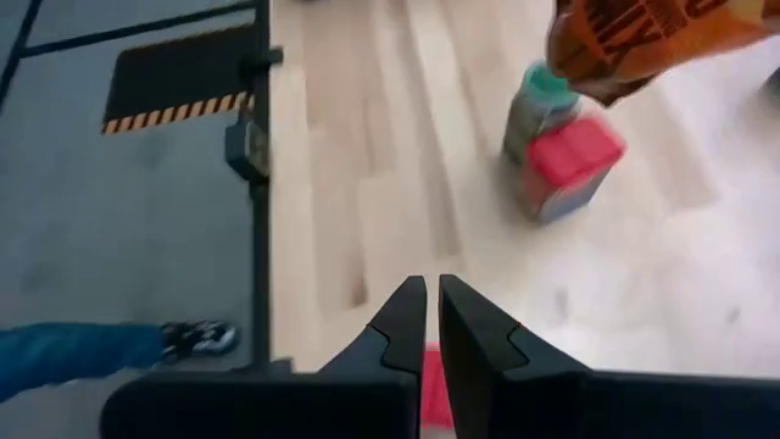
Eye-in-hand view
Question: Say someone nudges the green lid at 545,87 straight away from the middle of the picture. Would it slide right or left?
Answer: right

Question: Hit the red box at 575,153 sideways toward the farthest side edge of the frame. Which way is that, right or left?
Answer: left

